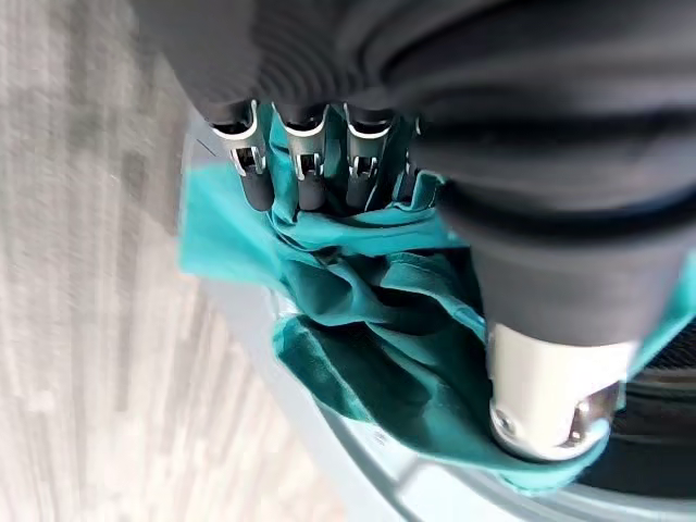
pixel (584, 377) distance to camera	8.1cm
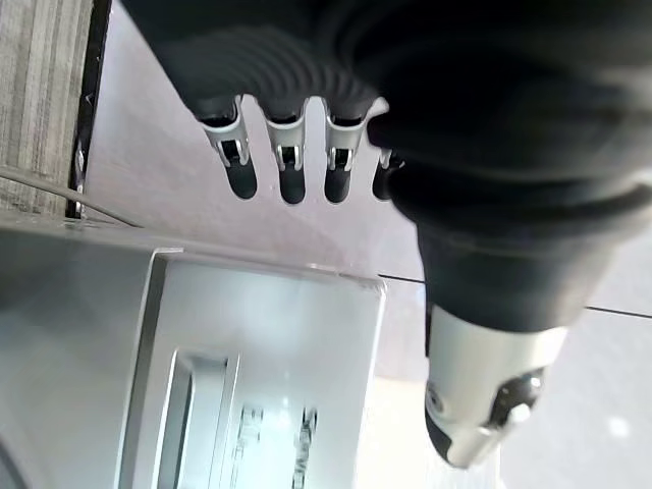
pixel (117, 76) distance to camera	71.9cm
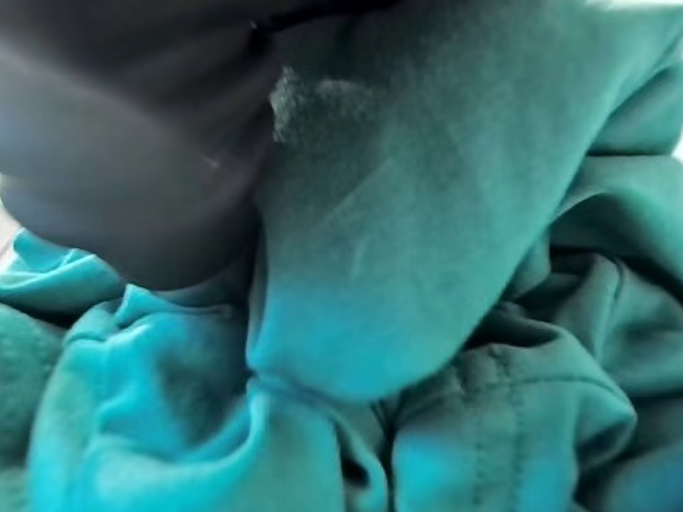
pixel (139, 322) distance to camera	8.0cm
